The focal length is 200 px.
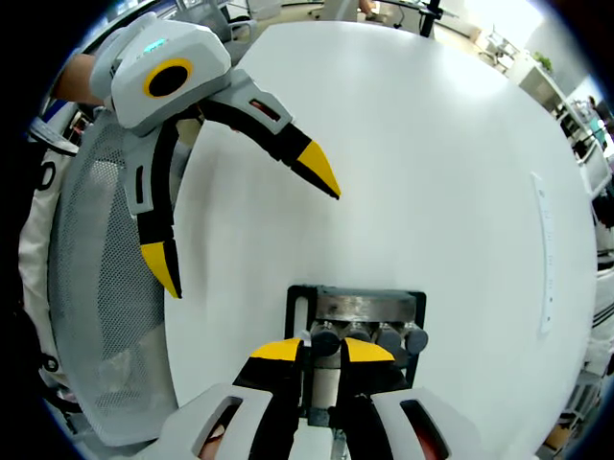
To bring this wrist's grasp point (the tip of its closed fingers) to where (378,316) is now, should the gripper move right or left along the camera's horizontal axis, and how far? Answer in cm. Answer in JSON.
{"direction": "right", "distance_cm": 4.3}

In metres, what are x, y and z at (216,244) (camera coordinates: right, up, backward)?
(-0.108, -0.001, -0.202)

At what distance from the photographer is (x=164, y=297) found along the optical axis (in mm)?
196

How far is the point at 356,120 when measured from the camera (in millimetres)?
220

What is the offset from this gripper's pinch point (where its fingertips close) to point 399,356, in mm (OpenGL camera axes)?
(63, -30, -12)

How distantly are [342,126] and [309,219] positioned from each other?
127 millimetres

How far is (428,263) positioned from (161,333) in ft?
1.16

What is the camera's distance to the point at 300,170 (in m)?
0.14

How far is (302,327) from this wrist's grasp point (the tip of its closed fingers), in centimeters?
6.6

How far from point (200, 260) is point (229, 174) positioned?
10.4 centimetres

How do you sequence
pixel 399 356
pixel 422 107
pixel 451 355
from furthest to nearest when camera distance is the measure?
pixel 422 107 > pixel 451 355 > pixel 399 356

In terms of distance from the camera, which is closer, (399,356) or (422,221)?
(399,356)

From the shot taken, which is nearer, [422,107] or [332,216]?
[332,216]

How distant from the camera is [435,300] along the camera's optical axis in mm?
186

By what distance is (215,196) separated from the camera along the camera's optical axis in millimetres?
210

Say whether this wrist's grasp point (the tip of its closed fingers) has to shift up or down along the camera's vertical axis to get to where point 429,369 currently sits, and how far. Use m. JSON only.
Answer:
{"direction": "down", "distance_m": 0.080}

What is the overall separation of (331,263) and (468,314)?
6.94 inches

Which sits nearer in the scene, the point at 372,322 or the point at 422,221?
the point at 372,322

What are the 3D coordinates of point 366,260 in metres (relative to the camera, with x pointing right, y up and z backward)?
(0.049, -0.016, -0.195)

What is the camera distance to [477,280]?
0.609ft

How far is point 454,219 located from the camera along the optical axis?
0.20 m

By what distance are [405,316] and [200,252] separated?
0.696 feet

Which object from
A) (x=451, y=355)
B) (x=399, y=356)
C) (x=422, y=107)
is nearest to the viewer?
(x=399, y=356)

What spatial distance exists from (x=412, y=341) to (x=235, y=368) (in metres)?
0.18

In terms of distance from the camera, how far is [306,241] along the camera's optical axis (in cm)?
19.9

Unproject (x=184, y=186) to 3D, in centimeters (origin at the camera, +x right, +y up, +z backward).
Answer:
(-16.9, 7.4, -21.5)

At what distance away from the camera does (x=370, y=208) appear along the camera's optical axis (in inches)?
7.96
